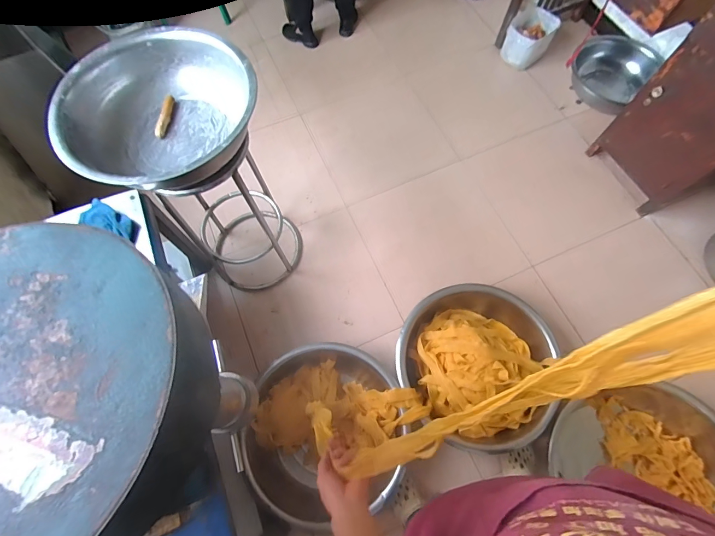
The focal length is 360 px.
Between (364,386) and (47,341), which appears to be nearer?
(47,341)

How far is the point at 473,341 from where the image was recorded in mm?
1213

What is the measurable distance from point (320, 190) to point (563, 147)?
1222 millimetres

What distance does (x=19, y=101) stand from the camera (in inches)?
52.48

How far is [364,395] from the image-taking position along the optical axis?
1321 mm

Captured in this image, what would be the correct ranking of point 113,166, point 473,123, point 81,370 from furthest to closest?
point 473,123 → point 113,166 → point 81,370

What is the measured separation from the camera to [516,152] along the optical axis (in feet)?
5.825

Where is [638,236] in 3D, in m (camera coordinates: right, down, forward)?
(1.194, -0.133, 1.541)

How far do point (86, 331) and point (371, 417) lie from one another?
1.062 meters

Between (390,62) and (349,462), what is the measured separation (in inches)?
82.00

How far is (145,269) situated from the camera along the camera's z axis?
0.953 feet

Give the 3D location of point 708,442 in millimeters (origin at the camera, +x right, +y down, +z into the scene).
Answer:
(1183, 588, 1225)

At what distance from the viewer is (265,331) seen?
4.688 feet

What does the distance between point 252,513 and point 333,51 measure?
2218 mm

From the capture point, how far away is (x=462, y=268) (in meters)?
1.565

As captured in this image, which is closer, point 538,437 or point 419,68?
point 538,437

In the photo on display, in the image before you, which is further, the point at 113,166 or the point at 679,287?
the point at 679,287

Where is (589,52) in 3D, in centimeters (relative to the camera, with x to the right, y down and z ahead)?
(122.9, -113.9, 192.3)

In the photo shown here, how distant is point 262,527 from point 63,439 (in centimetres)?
109.9

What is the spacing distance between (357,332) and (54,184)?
133.6 centimetres

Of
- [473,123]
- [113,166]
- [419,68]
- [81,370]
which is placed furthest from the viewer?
[419,68]

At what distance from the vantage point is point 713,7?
3.574 ft

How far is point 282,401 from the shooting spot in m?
1.259
